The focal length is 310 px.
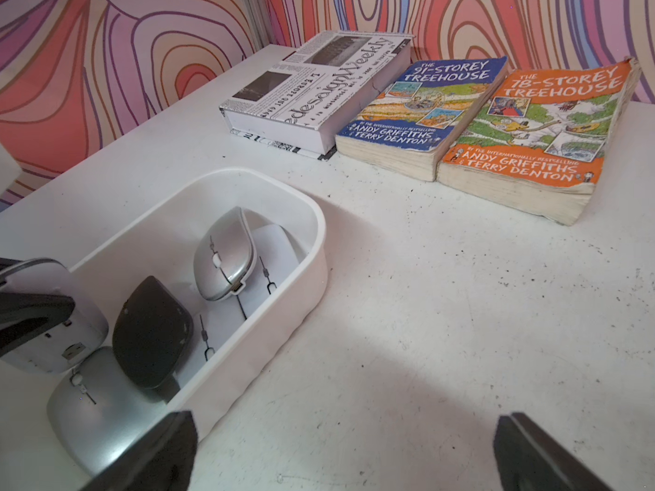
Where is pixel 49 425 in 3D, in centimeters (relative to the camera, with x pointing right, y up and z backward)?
(-19.7, -12.1, -23.6)

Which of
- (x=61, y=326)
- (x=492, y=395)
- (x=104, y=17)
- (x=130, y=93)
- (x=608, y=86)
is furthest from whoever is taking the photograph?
(x=130, y=93)

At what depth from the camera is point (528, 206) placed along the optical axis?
27.2 cm

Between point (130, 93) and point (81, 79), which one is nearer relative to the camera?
point (81, 79)

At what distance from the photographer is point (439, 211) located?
0.994 ft

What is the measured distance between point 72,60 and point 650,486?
31.12 inches

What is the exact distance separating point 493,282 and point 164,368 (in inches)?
10.07

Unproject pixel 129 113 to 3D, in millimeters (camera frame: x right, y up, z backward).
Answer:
(-360, 225, -610)

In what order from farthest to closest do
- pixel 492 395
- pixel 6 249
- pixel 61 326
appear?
pixel 6 249 → pixel 61 326 → pixel 492 395

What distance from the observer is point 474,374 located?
20.6cm

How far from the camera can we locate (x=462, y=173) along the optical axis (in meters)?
0.299

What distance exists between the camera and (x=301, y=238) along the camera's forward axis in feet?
0.991

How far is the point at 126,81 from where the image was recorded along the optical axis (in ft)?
1.938

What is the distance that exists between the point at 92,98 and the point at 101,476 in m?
0.658

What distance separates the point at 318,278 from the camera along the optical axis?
245mm

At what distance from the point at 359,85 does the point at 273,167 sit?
0.149 metres

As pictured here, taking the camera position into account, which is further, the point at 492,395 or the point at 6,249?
the point at 6,249

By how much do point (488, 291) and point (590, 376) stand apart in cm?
8.0

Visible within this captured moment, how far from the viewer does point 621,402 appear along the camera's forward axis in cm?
17.6

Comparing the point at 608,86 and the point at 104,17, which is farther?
the point at 104,17

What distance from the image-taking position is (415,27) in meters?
0.502

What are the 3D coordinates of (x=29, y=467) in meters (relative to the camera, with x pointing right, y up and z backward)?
(-0.182, -0.128, -0.204)

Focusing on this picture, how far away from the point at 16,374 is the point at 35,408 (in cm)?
2.9
